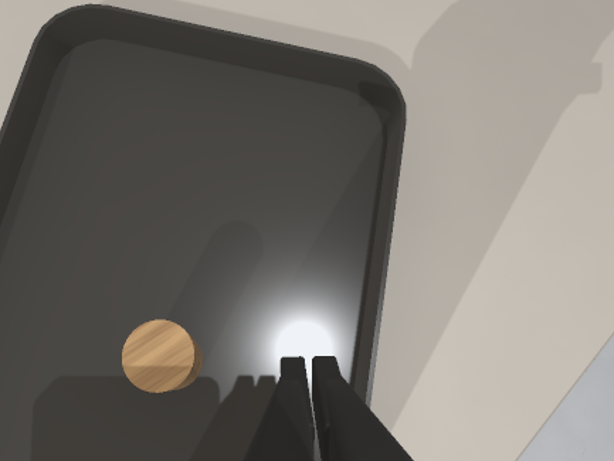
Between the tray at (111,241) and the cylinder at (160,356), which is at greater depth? The tray
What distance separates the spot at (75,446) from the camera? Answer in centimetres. 20.0 centimetres
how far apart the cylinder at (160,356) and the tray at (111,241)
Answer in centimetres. 8.1 centimetres
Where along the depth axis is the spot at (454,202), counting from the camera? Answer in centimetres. 26.2 centimetres
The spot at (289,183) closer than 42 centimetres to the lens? Yep
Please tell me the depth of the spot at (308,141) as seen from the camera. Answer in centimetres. 25.6 centimetres
